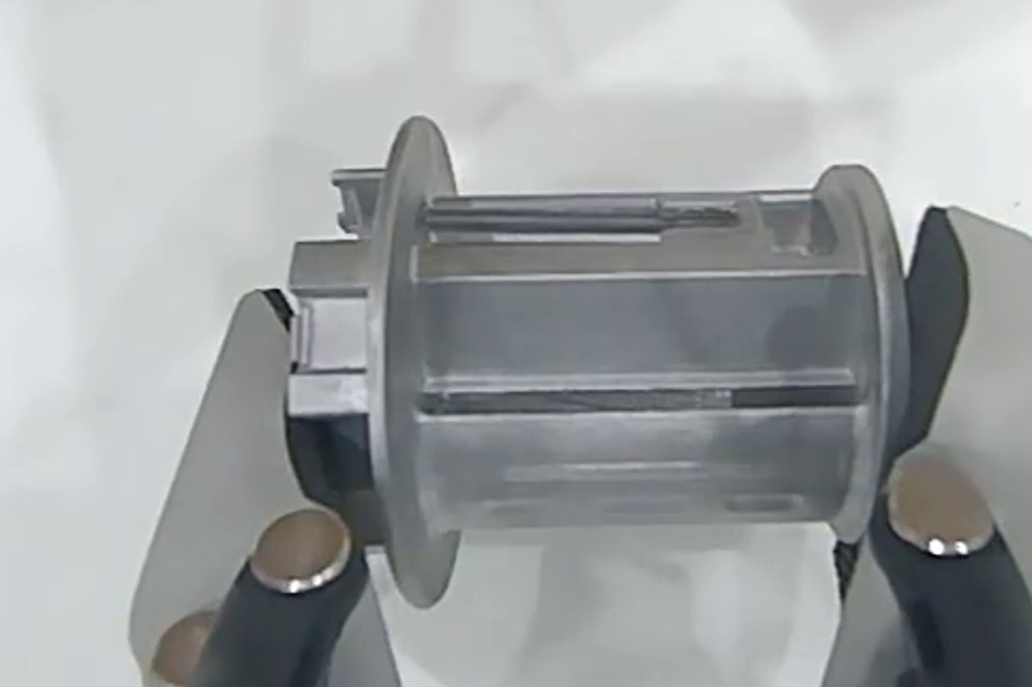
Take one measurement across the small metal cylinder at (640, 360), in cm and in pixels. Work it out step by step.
True size: about 6.0 cm
Edges: (292, 360), (902, 360)
Size in the image = 902 - 292 = 610 px
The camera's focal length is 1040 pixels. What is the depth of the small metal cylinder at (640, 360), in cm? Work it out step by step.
Distance from the camera = focal length * true size / size in the image = 1040 * 6.0 / 610 = 10.2 cm
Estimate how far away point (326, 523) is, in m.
0.089
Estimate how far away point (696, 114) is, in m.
0.173
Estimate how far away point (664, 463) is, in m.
0.105
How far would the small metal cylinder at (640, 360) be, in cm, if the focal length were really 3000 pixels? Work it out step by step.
Distance from the camera = focal length * true size / size in the image = 3000 * 6.0 / 610 = 29.5 cm
